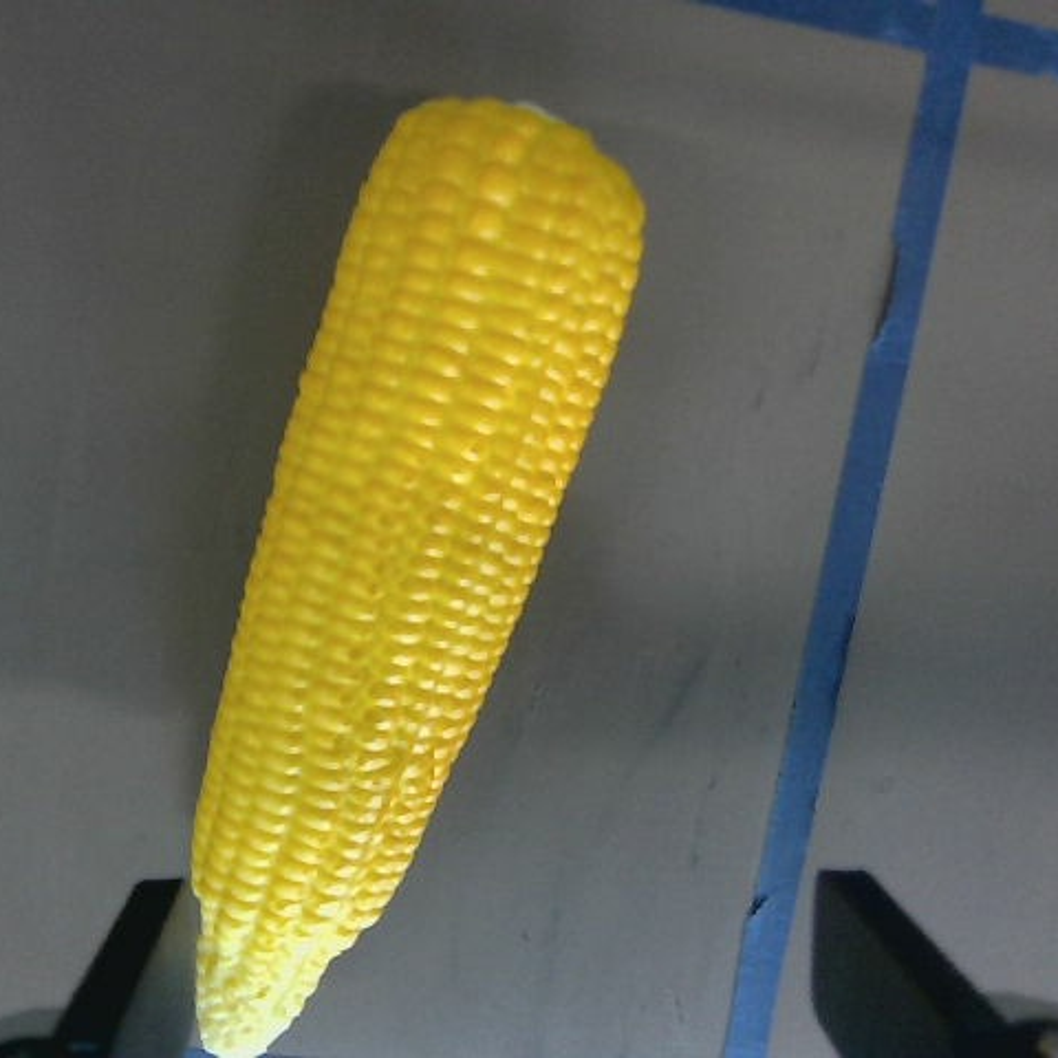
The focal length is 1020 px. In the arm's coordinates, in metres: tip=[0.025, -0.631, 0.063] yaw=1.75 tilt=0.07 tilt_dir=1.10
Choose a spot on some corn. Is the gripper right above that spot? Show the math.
Corn: at (455, 375)
Going straight down, the gripper lands at: (456, 762)
Offset right in the picture ≈ -0.004 m
Offset up in the picture ≈ 0.082 m
Picture right, in the arm's axes = (cos(yaw), sin(yaw)) = (cos(1.75), sin(1.75)) = (-0.178, 0.984)
Picture up, in the arm's axes = (-sin(yaw), cos(yaw)) = (-0.984, -0.178)
Move = offset right * picture right + offset up * picture up = -0.004 * (-0.178, 0.984) + 0.082 * (-0.984, -0.178) = (-0.080, -0.019) m
Target = tip + move = (0.025, -0.631) + (-0.080, -0.019) = (-0.055, -0.650) m
Distance to move = sqrt((-0.080)^2 + (-0.019)^2) = 0.082 m
Lined up (within 0.02 m)? 0.082 >= 0.02, so no
